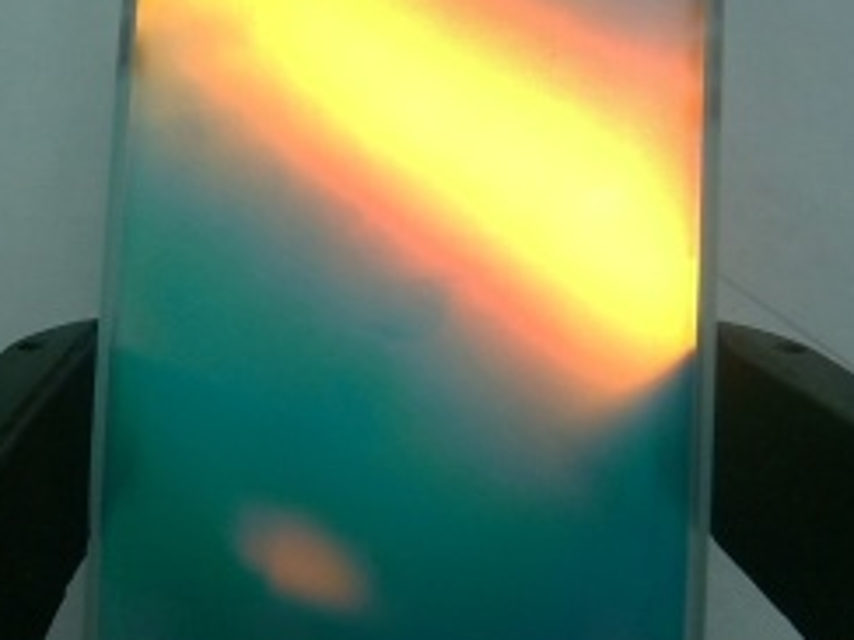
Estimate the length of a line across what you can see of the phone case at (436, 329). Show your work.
Actual size ≈ 6.7 cm
Edges: (104, 321), (713, 336)
Apparent size = sqrt((713 - 104)^2 + (336 - 321)^2) = 609 px
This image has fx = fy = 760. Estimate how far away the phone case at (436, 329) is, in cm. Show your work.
Distance = focal length * actual size / apparent size = 760 * 6.7 / 609 = 8.4 cm
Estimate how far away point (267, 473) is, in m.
0.083
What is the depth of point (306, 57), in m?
0.086
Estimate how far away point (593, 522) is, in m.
0.083
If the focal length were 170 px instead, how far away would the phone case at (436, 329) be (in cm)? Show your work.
Distance = focal length * actual size / apparent size = 170 * 6.7 / 609 = 1.9 cm
